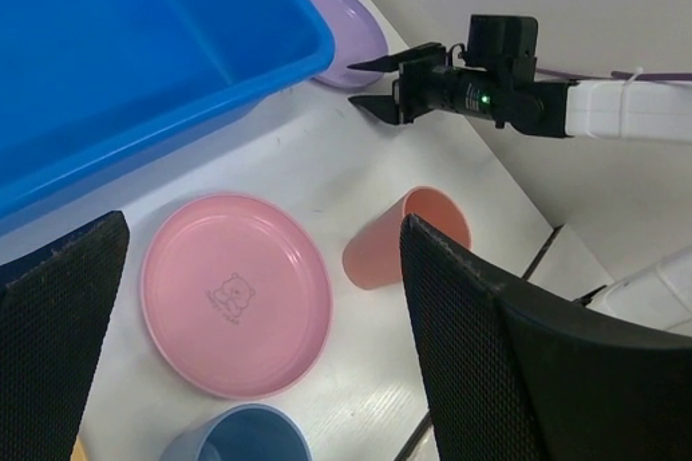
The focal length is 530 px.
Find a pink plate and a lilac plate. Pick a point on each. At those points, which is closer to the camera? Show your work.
Pink plate: at (234, 280), depth: about 52.5 cm
Lilac plate: at (359, 39), depth: about 81.0 cm
Compare the depths: 52.5 < 81.0
Answer: pink plate
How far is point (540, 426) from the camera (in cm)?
6.9
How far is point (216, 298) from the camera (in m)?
0.508
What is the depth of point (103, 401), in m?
0.425
